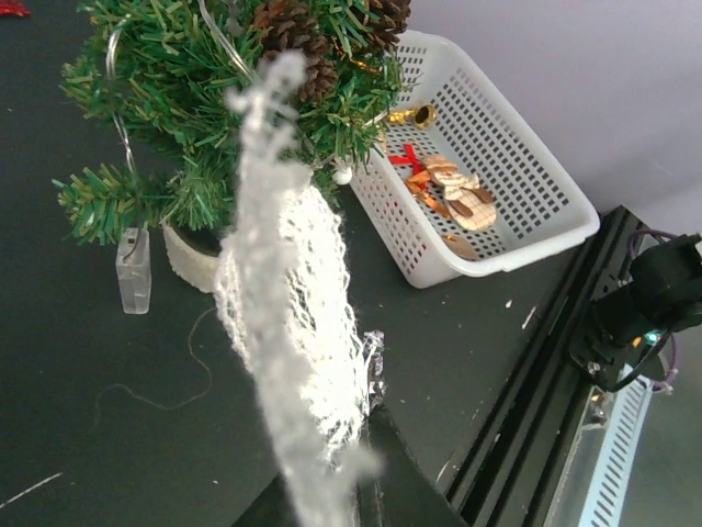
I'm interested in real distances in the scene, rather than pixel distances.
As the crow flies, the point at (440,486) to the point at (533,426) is 13.5 centimeters.
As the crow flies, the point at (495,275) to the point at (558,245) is 10.8 centimeters.
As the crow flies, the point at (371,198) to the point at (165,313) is 24.1 centimeters.
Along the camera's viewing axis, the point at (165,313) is 35.8 centimeters out.
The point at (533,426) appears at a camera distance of 44.0 centimeters.
